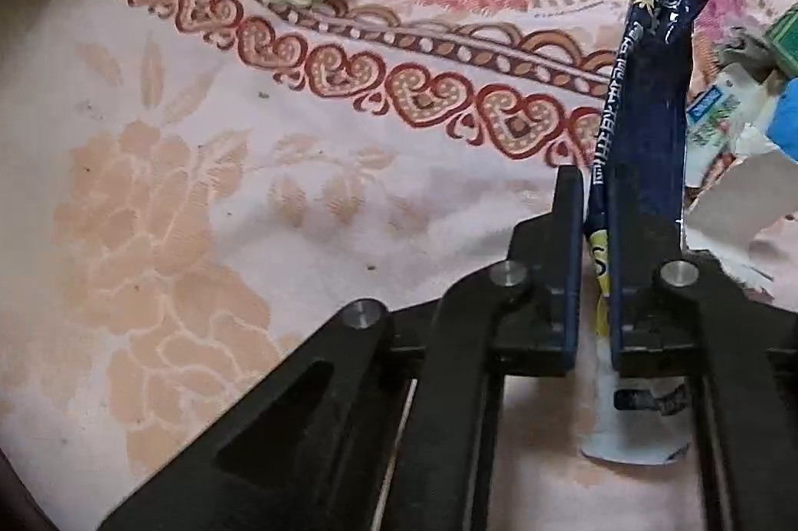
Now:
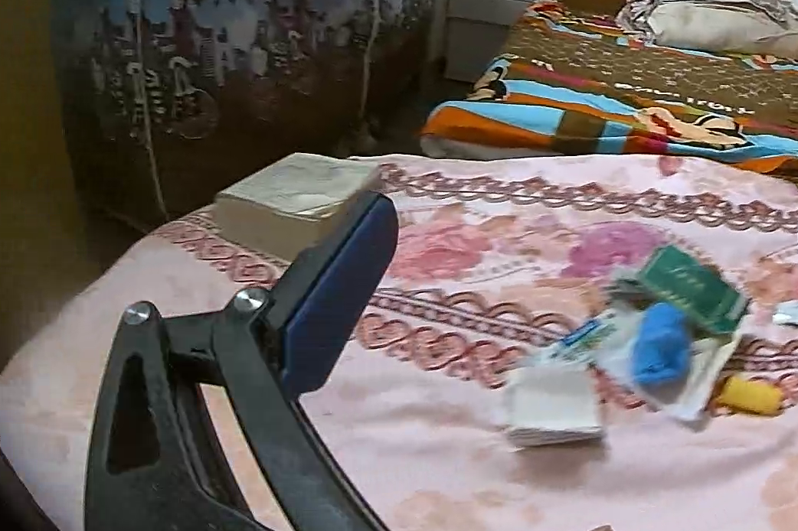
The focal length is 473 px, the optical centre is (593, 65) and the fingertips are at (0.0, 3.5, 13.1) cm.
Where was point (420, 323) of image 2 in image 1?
[488, 78]
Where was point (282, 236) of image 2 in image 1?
out of view
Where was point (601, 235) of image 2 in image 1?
out of view
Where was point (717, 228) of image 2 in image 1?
out of view
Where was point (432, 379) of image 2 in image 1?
[523, 175]
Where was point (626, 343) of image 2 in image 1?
[751, 124]
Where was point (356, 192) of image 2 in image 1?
out of view
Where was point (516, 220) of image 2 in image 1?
out of view
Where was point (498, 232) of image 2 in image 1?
out of view
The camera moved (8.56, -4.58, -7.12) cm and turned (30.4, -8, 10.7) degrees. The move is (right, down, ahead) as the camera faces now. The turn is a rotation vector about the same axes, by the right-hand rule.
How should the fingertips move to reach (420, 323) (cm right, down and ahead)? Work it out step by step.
Same point in image 1: (488, 78)
Lens distortion: too large to triangulate
Depth by eye: about 21.1 cm
Right of the camera: about -9.1 cm
Down from the camera: about 13.7 cm
Offset = (right, down, depth) - fingertips = (-9.1, 13.7, 21.1) - (0.0, 3.5, 13.1) = (-9.1, 10.2, 8.0) cm
Between the fingers? no
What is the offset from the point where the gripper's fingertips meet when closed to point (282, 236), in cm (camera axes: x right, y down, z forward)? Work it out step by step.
Same point in image 1: out of view, so can't triangulate
Depth by eye: about 23.3 cm
Right of the camera: about -19.3 cm
Down from the camera: about 10.6 cm
Offset = (right, down, depth) - fingertips = (-19.3, 10.6, 23.3) - (0.0, 3.5, 13.1) = (-19.3, 7.1, 10.2) cm
Between the fingers? no
